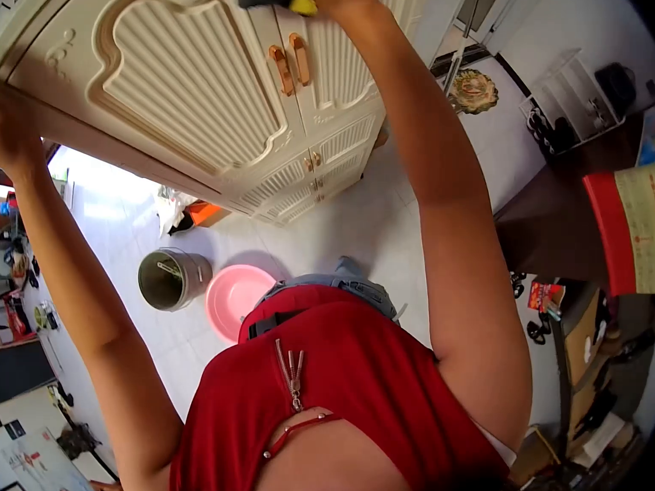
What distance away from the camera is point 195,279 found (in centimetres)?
119.0

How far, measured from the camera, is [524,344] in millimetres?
170

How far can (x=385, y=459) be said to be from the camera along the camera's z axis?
0.459 feet

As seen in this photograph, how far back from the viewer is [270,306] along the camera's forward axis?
416mm

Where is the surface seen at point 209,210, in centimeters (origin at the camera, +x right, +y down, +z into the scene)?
(-63.0, -18.6, 129.3)

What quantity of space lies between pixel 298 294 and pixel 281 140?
29.3 cm

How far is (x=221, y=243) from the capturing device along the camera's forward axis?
1.44 meters

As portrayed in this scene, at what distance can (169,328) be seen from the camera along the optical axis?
142.1 cm

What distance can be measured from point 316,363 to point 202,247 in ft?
4.67

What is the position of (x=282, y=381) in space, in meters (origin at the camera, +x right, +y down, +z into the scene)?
(-0.044, 0.141, 0.241)

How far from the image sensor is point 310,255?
4.686ft

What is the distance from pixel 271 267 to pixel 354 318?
1201mm

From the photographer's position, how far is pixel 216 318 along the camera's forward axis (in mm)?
1305

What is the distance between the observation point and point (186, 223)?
4.458 feet

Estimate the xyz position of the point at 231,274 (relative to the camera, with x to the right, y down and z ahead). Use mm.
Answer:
(-524, 165, 1366)

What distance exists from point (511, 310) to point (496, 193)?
1506mm

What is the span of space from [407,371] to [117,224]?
1997 mm

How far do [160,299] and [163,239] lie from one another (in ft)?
1.46
